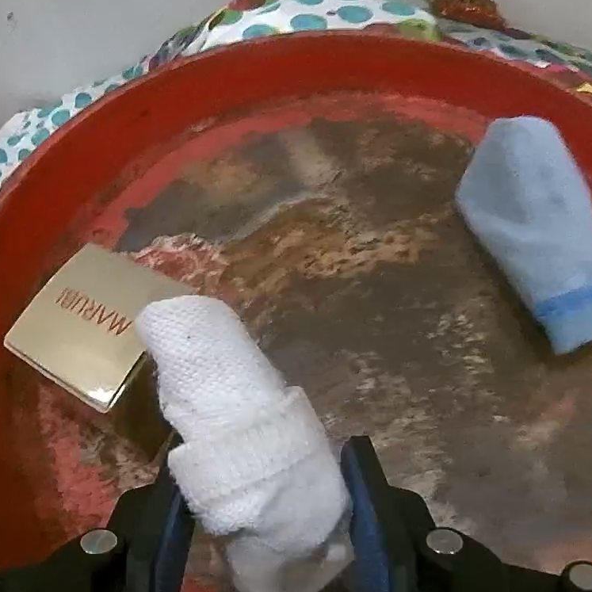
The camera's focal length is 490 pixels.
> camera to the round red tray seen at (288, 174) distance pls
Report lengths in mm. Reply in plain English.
The round red tray seen at (288, 174) sits 224 millimeters from the camera.
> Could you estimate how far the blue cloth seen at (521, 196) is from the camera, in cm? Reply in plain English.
The z-distance from the camera to the blue cloth seen at (521, 196) is 16.6 centimeters.
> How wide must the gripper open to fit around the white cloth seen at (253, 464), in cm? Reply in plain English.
The white cloth seen at (253, 464) is approximately 3.3 centimeters in width.
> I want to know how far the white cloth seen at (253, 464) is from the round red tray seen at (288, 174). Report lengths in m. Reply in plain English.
Between the white cloth seen at (253, 464) and the round red tray seen at (288, 174), the distance is 0.164 meters.
